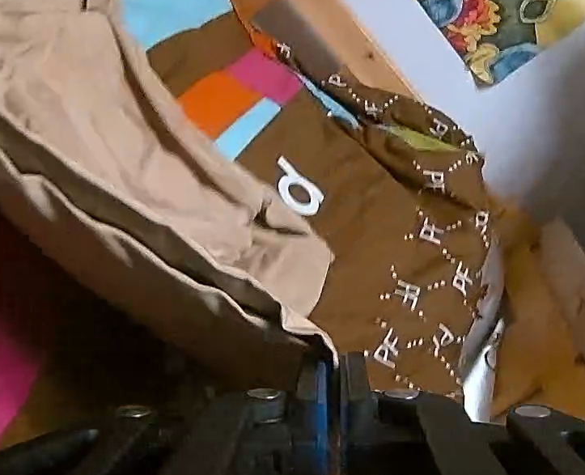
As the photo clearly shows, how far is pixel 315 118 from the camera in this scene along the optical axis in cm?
78.3

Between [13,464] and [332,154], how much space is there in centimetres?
70.1

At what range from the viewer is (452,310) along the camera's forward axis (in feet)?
2.119

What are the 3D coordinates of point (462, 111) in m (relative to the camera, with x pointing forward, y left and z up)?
(0.917, -0.268, 0.200)

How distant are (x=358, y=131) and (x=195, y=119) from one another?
272 millimetres

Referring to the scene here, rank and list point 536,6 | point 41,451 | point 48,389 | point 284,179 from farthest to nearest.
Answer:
point 536,6 → point 284,179 → point 48,389 → point 41,451

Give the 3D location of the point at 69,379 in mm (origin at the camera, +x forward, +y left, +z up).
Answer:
(315, 125, -79)

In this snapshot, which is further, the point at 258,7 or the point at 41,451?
the point at 258,7

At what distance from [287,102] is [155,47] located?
19.4 cm

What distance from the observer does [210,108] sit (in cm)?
64.9

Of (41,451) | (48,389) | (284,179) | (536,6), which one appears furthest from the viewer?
(536,6)

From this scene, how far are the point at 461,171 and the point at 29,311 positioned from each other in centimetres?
58.5

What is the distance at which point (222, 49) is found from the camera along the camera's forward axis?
75.5cm

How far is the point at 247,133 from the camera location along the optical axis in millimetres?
669

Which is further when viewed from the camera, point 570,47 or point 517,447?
point 570,47

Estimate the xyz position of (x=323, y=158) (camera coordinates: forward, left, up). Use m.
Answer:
(0.738, -0.037, 0.097)

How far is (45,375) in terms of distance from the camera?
30.6cm

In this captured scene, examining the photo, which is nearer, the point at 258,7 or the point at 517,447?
the point at 517,447

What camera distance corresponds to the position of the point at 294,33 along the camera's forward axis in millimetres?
854

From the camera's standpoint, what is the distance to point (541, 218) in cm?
95.3

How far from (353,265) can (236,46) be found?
1.143ft

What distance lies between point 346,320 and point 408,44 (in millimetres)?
512

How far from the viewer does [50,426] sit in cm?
29.0
